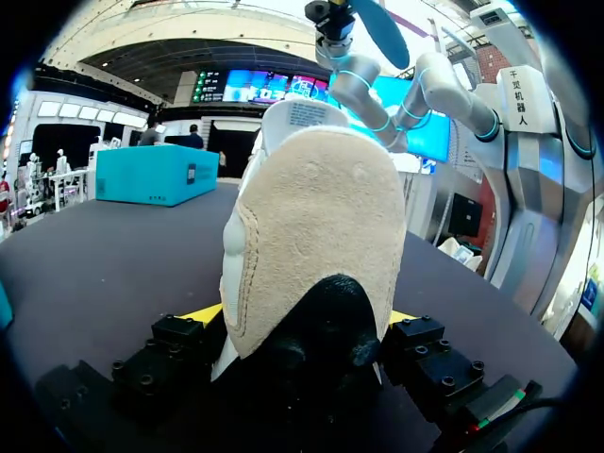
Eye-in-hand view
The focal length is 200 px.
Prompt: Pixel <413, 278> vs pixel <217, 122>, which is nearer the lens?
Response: Pixel <413, 278>.

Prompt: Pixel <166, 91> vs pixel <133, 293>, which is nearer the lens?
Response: Pixel <133, 293>.

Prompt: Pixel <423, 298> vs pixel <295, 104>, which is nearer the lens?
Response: Pixel <295, 104>.

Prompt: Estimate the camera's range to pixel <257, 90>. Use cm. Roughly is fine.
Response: 558 cm.

